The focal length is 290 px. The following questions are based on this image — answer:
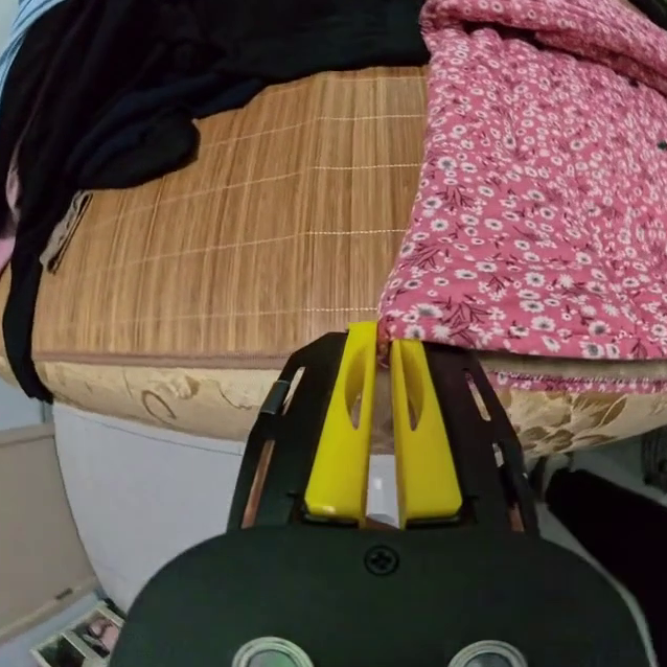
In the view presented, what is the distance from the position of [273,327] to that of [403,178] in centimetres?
26.4

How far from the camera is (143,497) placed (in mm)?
1272

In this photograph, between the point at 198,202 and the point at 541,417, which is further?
the point at 198,202

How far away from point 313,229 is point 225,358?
0.676 feet

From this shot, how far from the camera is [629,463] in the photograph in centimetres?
84.3

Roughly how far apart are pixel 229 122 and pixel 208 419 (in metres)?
0.514

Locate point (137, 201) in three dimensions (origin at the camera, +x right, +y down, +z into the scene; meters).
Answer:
(-0.385, -0.246, 0.472)

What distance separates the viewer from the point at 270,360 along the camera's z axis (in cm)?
37.4

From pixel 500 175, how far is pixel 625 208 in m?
0.200

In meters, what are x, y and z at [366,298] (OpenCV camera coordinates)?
(0.039, -0.042, 0.352)

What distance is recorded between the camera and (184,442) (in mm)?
1258

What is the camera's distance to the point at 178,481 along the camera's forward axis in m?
1.245

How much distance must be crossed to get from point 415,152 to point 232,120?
34.5 centimetres

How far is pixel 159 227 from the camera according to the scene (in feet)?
1.460

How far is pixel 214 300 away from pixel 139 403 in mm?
255

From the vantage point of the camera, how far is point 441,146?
30.0cm

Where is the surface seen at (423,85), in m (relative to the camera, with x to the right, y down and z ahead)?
(0.135, -0.425, 0.380)

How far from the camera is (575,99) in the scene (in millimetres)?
271

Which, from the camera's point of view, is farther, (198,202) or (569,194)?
(198,202)

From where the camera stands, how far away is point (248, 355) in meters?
0.380
